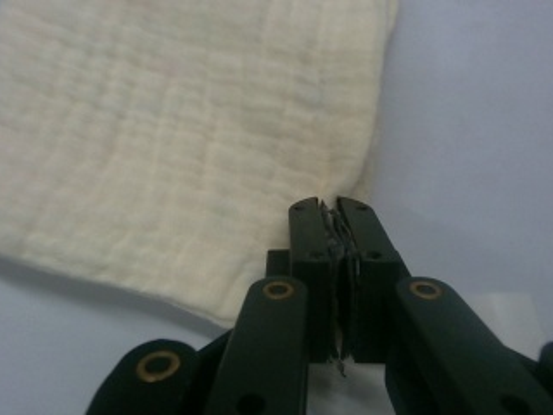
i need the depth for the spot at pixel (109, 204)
roughly 122 millimeters

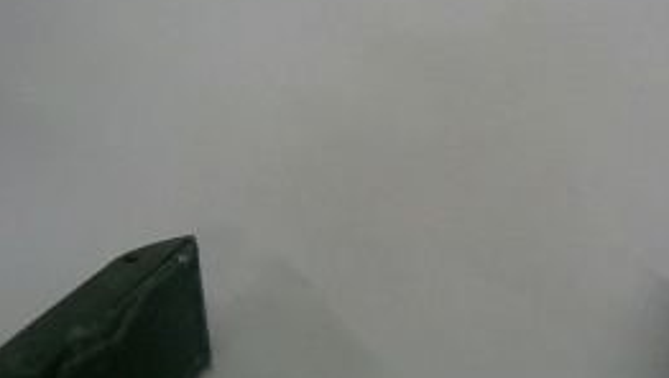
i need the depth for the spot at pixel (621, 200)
roughly 105 millimeters

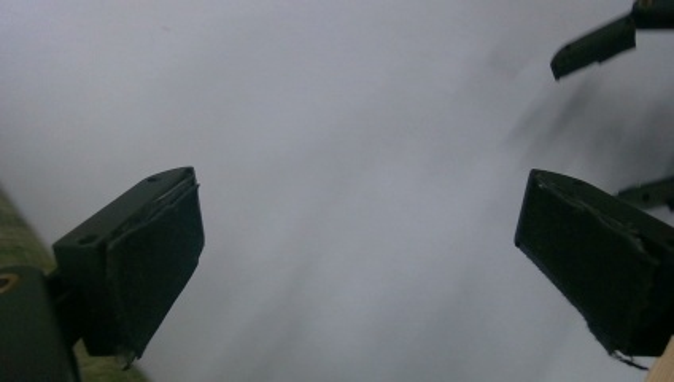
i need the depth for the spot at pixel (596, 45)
roughly 197 millimeters

